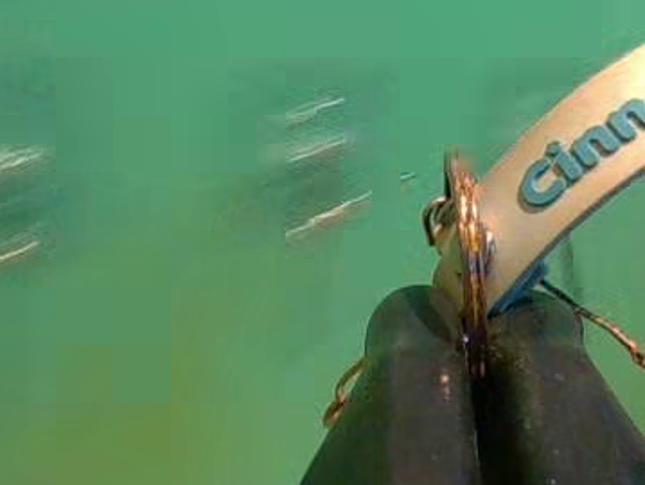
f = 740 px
### Which is nearer in depth, the spot at pixel [609, 114] or the spot at pixel [61, 70]?
The spot at pixel [609, 114], I think.

### How far into the scene is the spot at pixel [599, 81], counting from the camera?
That's 8 cm.

### Camera-to-spot at pixel [451, 333] range?
The camera is 8 cm from the spot at pixel [451, 333].

### need distance the spot at pixel [523, 300] to the spot at pixel [599, 81]
3 cm

### Could you estimate how far the spot at pixel [523, 300] is from the camera?
Looks like 8 cm.

### Camera distance of the spot at pixel [13, 157]?
Roughly 20 cm from the viewpoint.

### What's the depth to the spot at pixel [74, 173]?
Roughly 21 cm.

